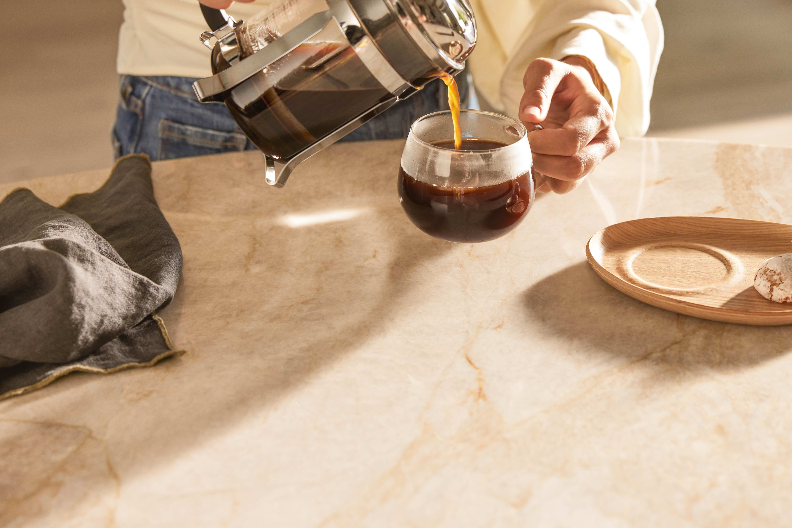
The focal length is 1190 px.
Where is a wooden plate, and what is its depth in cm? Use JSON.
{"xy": [712, 268], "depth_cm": 90.5}
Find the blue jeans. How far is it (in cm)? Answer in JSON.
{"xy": [213, 126], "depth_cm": 115.0}
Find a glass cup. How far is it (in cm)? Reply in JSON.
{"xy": [467, 176], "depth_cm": 86.9}
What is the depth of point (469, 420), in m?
0.762
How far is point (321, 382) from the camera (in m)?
0.798
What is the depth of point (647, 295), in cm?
85.2
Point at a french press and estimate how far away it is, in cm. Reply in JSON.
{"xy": [340, 44], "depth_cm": 81.7}
